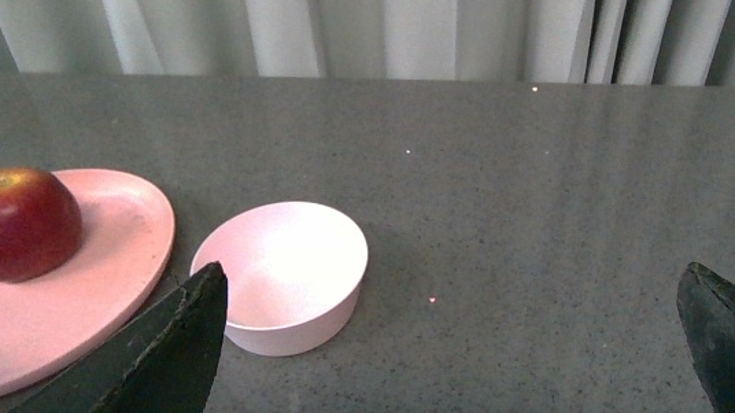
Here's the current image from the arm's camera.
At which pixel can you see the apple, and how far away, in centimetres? x=21, y=222, 39.7 centimeters
